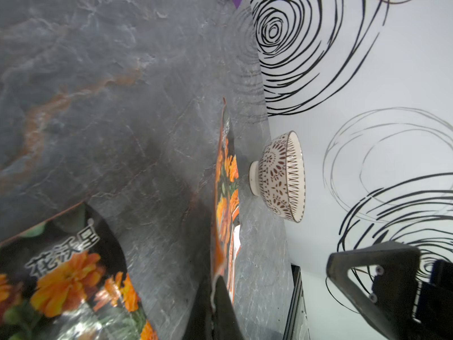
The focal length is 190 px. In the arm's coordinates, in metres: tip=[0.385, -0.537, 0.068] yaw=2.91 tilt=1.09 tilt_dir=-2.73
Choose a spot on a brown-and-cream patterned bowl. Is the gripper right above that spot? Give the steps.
Brown-and-cream patterned bowl: at (277, 174)
Where the gripper would land: (142, 259)
Gap right in the picture ≈ 0.140 m
Gap up in the picture ≈ 0.059 m
Picture right, in the arm's axes = (cos(yaw), sin(yaw)) = (cos(2.91), sin(2.91)) = (-0.973, 0.230)
Picture up, in the arm's axes = (-sin(yaw), cos(yaw)) = (-0.230, -0.973)
Move = gap right × picture right + gap up × picture up = 0.140 × (-0.973, 0.230) + 0.059 × (-0.230, -0.973) = (-0.150, -0.025) m
New position = tip + move = (0.385, -0.537) + (-0.150, -0.025) = (0.235, -0.562) m
Length of the move = √((-0.150)² + (-0.025)²) = 0.152 m
Lined up (within 0.02 m)? 0.152 ≥ 0.02, so no
